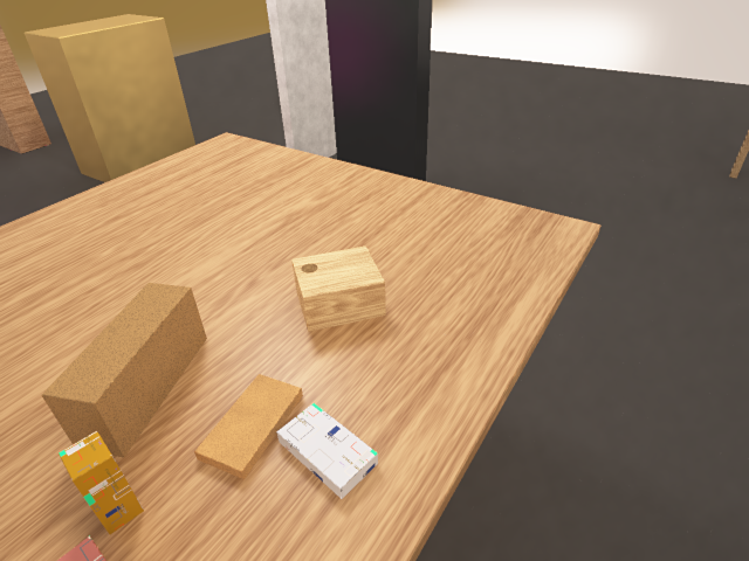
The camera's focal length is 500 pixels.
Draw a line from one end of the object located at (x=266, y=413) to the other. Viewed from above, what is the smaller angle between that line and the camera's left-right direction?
about 66 deg
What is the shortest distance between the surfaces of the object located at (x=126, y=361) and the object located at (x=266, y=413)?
about 9.0 centimetres
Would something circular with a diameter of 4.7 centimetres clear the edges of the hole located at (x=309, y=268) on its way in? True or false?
false
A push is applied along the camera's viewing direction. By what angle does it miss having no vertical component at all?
about 36 deg
